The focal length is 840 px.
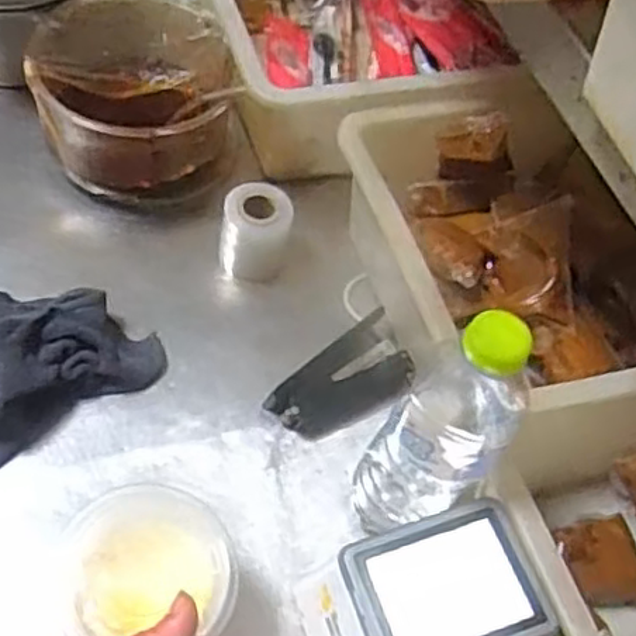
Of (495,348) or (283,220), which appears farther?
(283,220)

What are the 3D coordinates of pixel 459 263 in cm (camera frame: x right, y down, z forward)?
(10.5, -4.1, 64.3)

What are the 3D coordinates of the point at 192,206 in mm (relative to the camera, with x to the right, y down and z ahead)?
(-112, -100, 740)

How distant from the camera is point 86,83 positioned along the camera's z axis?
2.310ft

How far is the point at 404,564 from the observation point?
62.0 cm

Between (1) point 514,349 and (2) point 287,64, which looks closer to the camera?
(1) point 514,349

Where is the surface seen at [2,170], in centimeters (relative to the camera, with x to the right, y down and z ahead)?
(-28.1, -13.1, 72.5)

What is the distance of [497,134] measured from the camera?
0.667m

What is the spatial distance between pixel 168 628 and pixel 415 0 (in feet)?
2.377

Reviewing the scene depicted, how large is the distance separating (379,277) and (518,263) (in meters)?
0.117

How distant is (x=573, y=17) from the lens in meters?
0.486

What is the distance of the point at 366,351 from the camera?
2.124 ft

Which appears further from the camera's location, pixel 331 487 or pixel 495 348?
pixel 331 487

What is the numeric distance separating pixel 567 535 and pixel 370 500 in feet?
0.437

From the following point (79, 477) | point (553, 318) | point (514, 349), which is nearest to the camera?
point (514, 349)

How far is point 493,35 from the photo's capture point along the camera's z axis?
89.2cm

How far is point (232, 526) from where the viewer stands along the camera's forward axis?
0.588 metres

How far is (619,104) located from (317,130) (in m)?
0.342

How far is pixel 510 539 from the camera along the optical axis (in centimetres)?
49.6

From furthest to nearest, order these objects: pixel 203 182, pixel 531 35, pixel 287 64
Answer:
pixel 287 64 > pixel 203 182 > pixel 531 35

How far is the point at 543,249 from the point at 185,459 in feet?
1.052

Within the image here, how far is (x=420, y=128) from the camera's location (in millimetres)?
679

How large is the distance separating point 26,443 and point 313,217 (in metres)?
0.321
